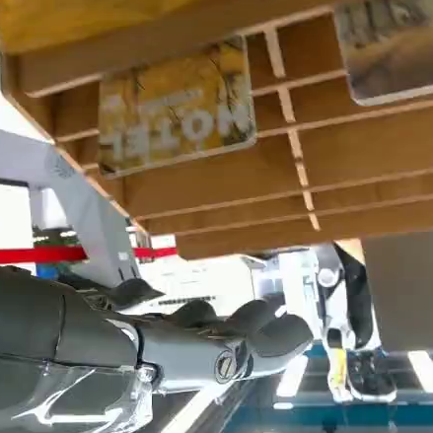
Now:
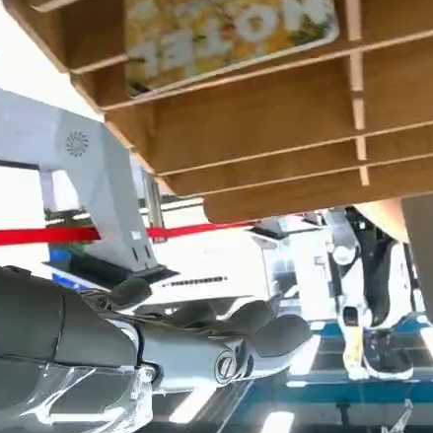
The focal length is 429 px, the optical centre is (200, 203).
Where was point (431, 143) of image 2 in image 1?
[368, 196]
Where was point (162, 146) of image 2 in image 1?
[136, 193]
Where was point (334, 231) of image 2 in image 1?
[319, 253]
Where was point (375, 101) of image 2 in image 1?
[314, 164]
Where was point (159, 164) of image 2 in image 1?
[134, 209]
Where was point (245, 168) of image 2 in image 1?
[210, 212]
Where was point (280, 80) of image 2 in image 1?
hidden
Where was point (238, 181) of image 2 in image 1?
[204, 224]
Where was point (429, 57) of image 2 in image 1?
[362, 126]
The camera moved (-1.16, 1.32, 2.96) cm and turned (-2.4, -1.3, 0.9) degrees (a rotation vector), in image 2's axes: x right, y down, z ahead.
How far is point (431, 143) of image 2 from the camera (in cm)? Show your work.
Match in image 1: (368, 196)
Lens distortion: small
Corrected for the turn = (368, 196) rotated by (2.4, 1.3, -0.9) degrees = (379, 175)
Disparity in x = 379 - 431 = -52 px
Pixels from centre = 379 - 200 = 179 px
Depth = (focal length * move right - pixels from centre * move ahead) / disparity = (429 * (-1.16) - 179 * 2.96) / (-52) = (-497.64 - 529.84) / (-52) = -1027.48 / (-52) = 19.8 cm
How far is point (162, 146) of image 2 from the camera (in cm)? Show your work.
Match in image 1: (136, 193)
Lens distortion: small
Corrected for the turn = (136, 193) rotated by (2.4, 1.3, -0.9) degrees = (146, 176)
Disparity in y = 176 - 146 = 30 px
Pixels from centre = 176 - 203 = -27 px
Depth = (focal length * move down - pixels from centre * move ahead) / disparity = (429 * 1.32 - (-27) * 2.96) / 30 = (566.28 - (-79.92)) / 30 = 646.2 / 30 = 21.5 cm
